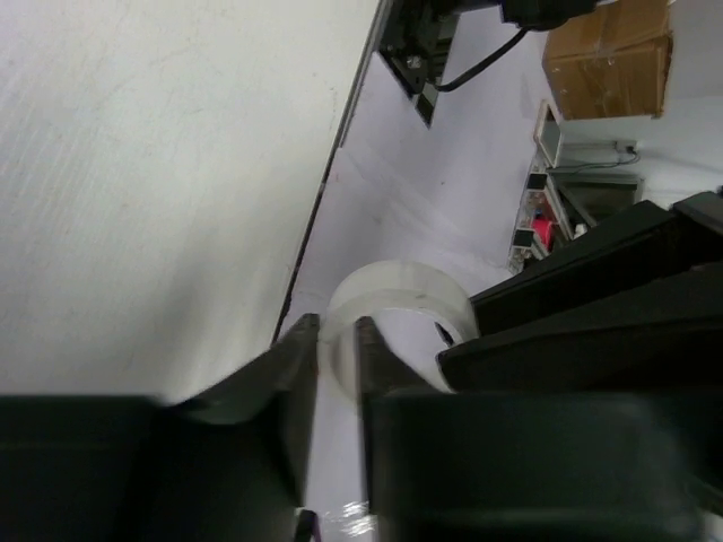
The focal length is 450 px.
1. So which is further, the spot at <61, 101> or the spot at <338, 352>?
The spot at <61, 101>.
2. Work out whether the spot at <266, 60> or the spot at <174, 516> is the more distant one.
The spot at <266, 60>.
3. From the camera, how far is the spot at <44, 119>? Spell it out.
Eight inches.
